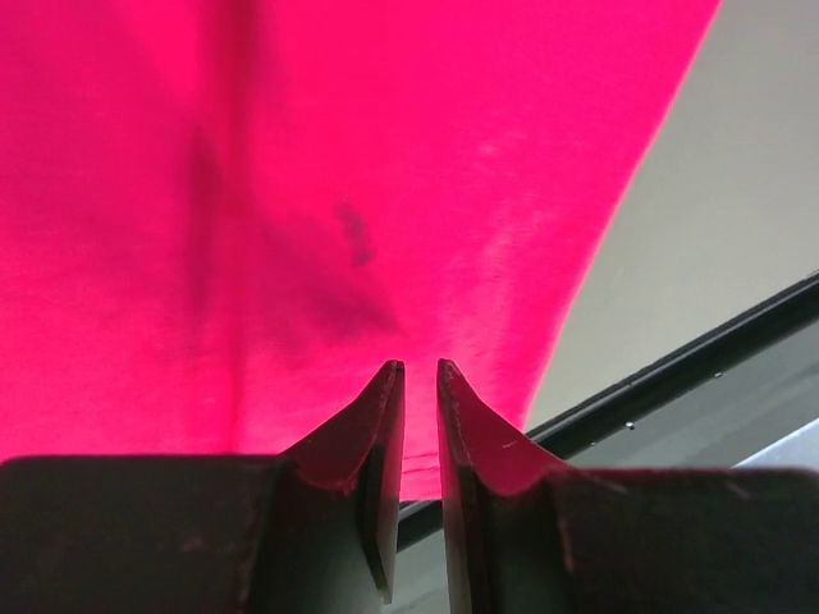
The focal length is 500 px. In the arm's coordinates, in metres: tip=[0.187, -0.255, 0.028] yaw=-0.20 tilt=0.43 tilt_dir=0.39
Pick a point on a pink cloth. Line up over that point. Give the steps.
Pink cloth: at (265, 198)
Where the gripper would land: (403, 343)
Error right in the picture ≈ -0.033 m
Error up in the picture ≈ 0.056 m
Picture right, in the arm's axes = (cos(yaw), sin(yaw)) = (cos(-0.20), sin(-0.20)) = (0.980, -0.199)
Picture up, in the arm's axes = (-sin(yaw), cos(yaw)) = (0.199, 0.980)
Move = error right × picture right + error up × picture up = -0.033 × (0.980, -0.199) + 0.056 × (0.199, 0.980) = (-0.021, 0.061) m
Target = tip + move = (0.187, -0.255) + (-0.021, 0.061) = (0.166, -0.194) m
Distance to move = √((-0.021)² + 0.061²) = 0.065 m
Lined up before moving (within 0.02 m)? 0.065 ≥ 0.02, so no
